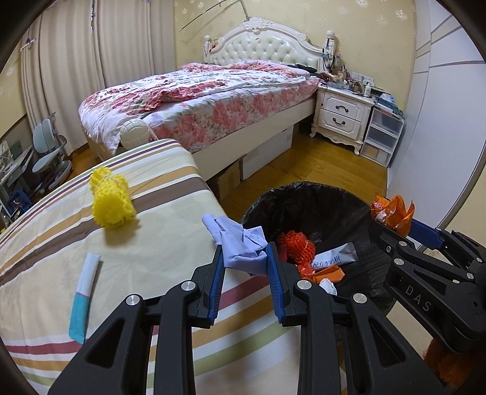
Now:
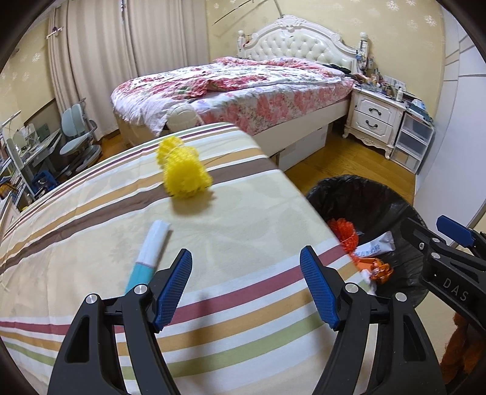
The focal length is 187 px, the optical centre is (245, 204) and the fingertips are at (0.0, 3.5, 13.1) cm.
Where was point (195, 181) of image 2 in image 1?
[118, 213]
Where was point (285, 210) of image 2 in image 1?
[205, 237]
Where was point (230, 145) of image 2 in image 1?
[166, 164]
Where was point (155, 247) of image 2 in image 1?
[88, 278]
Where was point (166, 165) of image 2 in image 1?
[94, 198]
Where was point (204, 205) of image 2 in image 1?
[130, 234]
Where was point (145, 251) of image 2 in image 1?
[81, 282]
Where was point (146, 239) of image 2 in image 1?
[82, 270]
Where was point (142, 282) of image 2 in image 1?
[80, 310]
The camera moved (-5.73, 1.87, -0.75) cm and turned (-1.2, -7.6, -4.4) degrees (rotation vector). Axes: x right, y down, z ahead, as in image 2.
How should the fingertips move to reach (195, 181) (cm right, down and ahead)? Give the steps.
Same point in image 1: (118, 213)
Lens distortion: too large to triangulate
Depth by eye: about 18.1 cm
Right of the camera: about -5.0 cm
Down from the camera: about -2.3 cm
Offset = (right, down, depth) - fingertips = (-5.0, -2.3, 18.1) - (0.0, 3.5, 13.1) = (-5.0, -5.8, 5.0) cm
Between the fingers? no
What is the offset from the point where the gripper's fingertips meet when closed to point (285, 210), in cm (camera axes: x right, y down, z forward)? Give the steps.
Same point in image 1: (205, 237)
Lens distortion: small
Corrected for the turn = (205, 237) rotated by (1.2, 7.6, 4.4) degrees = (228, 230)
Shift in x = 228 - 285 = -57 px
Pixels from centre = 228 - 245 = -17 px
Depth = (focal length * move right - pixels from centre * move ahead) / shift = (187 * (-5.73) - (-17) * (-0.75)) / (-57) = (-1071.51 - 12.75) / (-57) = -1084.26 / (-57) = 19.0 cm
Right of the camera = (x - centre x) * depth / focal length = (285 - 245) * 19.0 / 187 = 4.1 cm
Down from the camera = (y - centre y) * depth / focal length = (210 - 204) * 19.0 / 187 = 0.6 cm
Offset = (right, down, depth) - fingertips = (4.1, 0.6, 19.0) - (0.0, 3.5, 13.1) = (4.1, -2.9, 5.9) cm
Between the fingers? no
